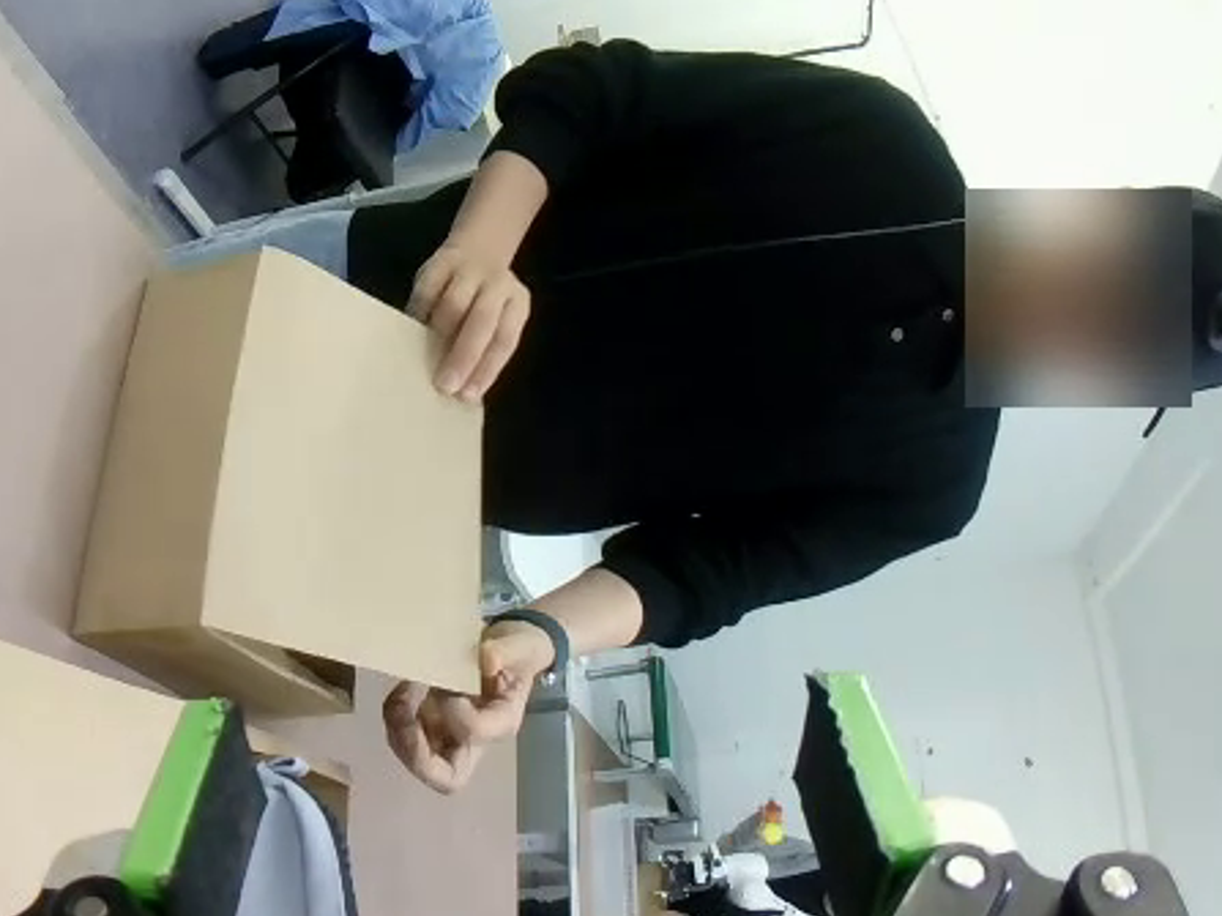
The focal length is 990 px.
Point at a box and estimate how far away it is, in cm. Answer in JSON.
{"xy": [285, 526], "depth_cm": 54.8}
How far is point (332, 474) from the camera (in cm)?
59.8
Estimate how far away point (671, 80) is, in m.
0.821
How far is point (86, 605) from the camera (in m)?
0.479
